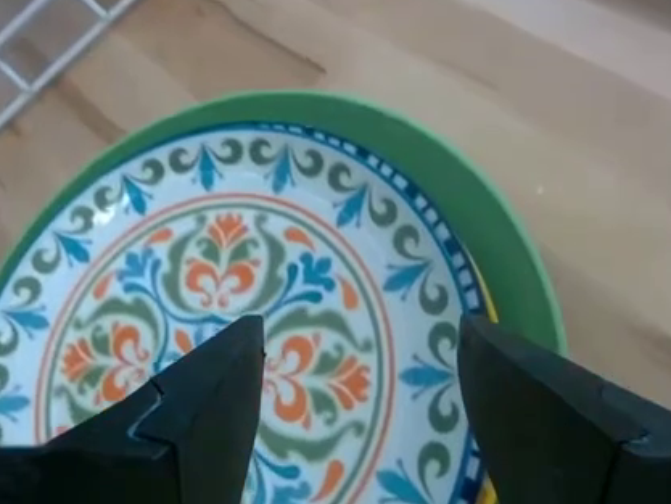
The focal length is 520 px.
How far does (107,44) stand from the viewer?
0.342 metres

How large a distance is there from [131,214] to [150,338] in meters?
0.058

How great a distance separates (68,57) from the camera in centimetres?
34.2

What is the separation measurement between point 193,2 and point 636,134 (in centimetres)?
27.3

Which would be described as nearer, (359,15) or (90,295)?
(90,295)

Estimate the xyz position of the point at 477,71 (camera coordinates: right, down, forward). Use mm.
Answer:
(69, -89, 256)

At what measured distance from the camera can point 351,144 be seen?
0.692ft

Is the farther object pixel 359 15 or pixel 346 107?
pixel 359 15

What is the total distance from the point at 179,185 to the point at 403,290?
4.40 inches

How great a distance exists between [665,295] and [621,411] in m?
0.157

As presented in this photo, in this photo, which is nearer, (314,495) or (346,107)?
(314,495)

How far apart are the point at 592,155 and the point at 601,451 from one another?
0.192 m

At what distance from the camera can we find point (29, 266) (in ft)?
0.752

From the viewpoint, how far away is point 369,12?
0.291 m

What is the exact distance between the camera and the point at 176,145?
0.231 m

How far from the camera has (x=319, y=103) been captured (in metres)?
0.223

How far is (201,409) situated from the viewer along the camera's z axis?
66 millimetres

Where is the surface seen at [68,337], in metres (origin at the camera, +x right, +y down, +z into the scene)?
(-0.115, 0.037, 0.221)

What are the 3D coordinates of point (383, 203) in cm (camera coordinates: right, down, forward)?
(1.8, -1.8, 19.8)

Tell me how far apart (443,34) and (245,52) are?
115mm

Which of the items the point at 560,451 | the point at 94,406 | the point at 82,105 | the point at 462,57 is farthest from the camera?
the point at 82,105

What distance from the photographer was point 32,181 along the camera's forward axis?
1.028 feet

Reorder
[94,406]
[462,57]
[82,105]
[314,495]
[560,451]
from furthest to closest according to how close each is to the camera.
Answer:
[82,105] → [462,57] → [94,406] → [314,495] → [560,451]
